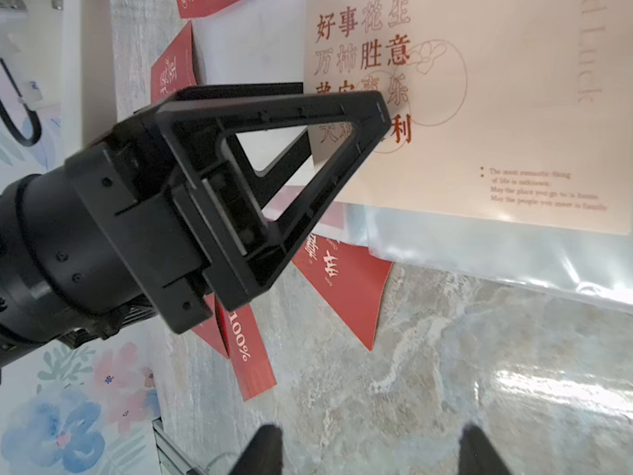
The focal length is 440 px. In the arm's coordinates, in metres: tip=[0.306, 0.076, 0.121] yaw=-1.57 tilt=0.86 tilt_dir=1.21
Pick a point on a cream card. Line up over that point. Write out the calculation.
Cream card: at (498, 40)
Going straight down, the gripper lands at: (596, 299)
Gap right in the picture ≈ -0.036 m
Gap up in the picture ≈ 0.091 m
Picture right, in the arm's axes = (cos(yaw), sin(yaw)) = (cos(-1.57), sin(-1.57)) = (0.001, -1.000)
Picture up, in the arm's axes = (-sin(yaw), cos(yaw)) = (1.000, 0.001)
Move = gap right · picture right + gap up · picture up = -0.036 · (0.001, -1.000) + 0.091 · (1.000, 0.001) = (0.091, 0.036) m
Target = tip + move = (0.306, 0.076) + (0.091, 0.036) = (0.397, 0.112) m
Length of the move = √(0.091² + 0.036²) = 0.098 m
Lined up before moving (within 0.02 m)? 0.098 ≥ 0.02, so no
